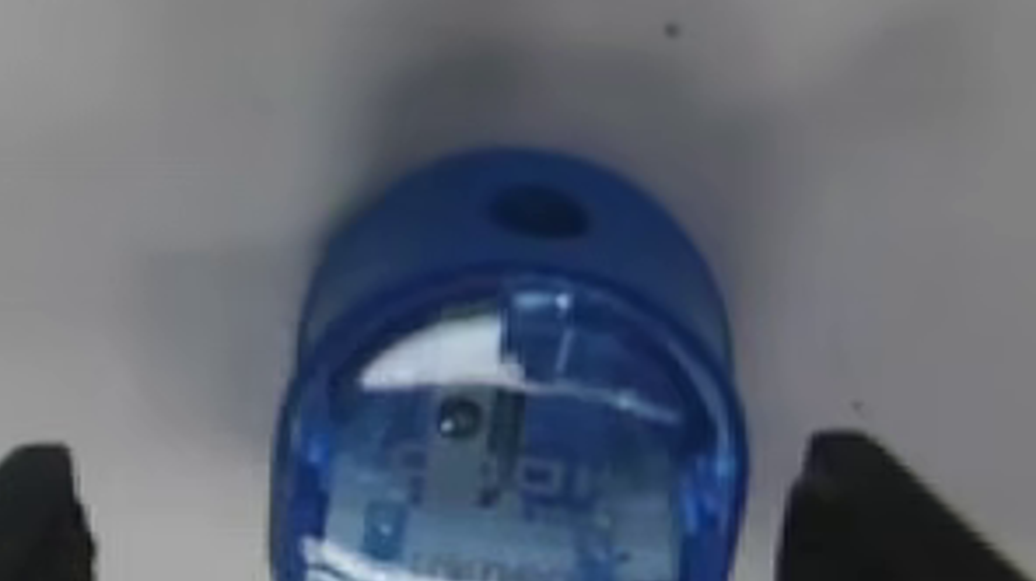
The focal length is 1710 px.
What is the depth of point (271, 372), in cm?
14.7
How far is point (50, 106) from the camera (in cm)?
13.6
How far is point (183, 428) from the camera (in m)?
0.150
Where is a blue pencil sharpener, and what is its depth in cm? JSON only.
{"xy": [509, 460], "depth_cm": 12.5}
